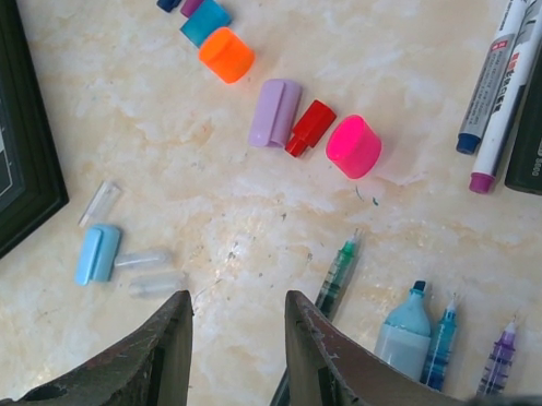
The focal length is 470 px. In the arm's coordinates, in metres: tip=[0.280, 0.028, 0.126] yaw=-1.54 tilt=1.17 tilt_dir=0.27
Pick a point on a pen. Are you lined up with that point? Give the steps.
Pen: pixel (339, 272)
Going straight down, the gripper lands at: (349, 323)
Gap right in the picture: about -0.002 m
Gap up in the picture: about 0.026 m
Picture right, in the arm's axes = (cos(yaw), sin(yaw)) = (cos(-1.54), sin(-1.54)) = (0.031, -1.000)
Picture up, in the arm's axes = (-sin(yaw), cos(yaw)) = (1.000, 0.031)
Move = gap right * picture right + gap up * picture up = -0.002 * (0.031, -1.000) + 0.026 * (1.000, 0.031) = (0.026, 0.003) m
Goal = tip + move = (0.280, 0.028) + (0.026, 0.003) = (0.306, 0.031) m
Distance to move = sqrt(0.026^2 + 0.003^2) = 0.026 m
Lined up (within 0.02 m)? 0.026 >= 0.02, so no
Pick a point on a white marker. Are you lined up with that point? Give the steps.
White marker: pixel (516, 75)
Going straight down, the gripper lands at: (349, 323)
Gap right in the picture: about 0.090 m
Gap up in the picture: about 0.111 m
Picture right, in the arm's axes = (cos(yaw), sin(yaw)) = (cos(-1.54), sin(-1.54)) = (0.031, -1.000)
Picture up, in the arm's axes = (-sin(yaw), cos(yaw)) = (1.000, 0.031)
Move = gap right * picture right + gap up * picture up = 0.090 * (0.031, -1.000) + 0.111 * (1.000, 0.031) = (0.114, -0.087) m
Goal = tip + move = (0.280, 0.028) + (0.114, -0.087) = (0.394, -0.059) m
Distance to move = sqrt(0.114^2 + (-0.087)^2) = 0.143 m
Lined up (within 0.02 m)? 0.143 >= 0.02, so no
